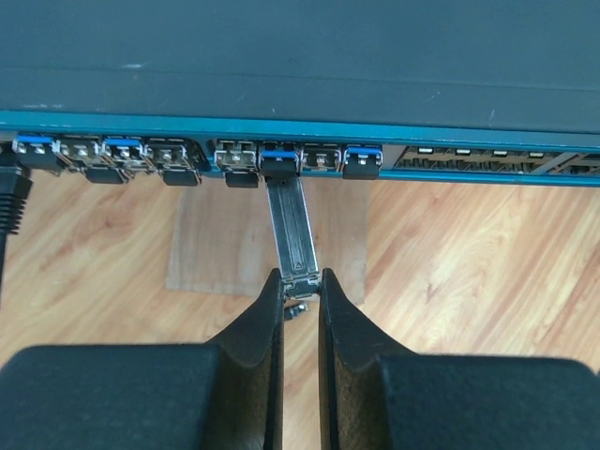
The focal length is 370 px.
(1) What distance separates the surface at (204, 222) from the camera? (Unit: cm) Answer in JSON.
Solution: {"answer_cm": 42.1}
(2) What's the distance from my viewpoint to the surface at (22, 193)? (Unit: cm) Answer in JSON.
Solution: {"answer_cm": 13.4}
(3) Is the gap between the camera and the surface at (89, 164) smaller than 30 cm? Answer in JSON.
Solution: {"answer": true}
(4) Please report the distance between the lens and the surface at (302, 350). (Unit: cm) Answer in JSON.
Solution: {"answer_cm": 40.5}
